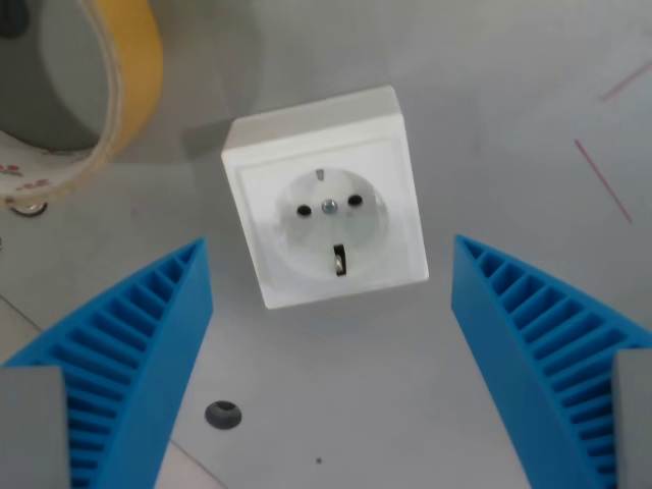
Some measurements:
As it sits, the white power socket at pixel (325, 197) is 51 mm tall.
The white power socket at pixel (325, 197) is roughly 59 mm across.
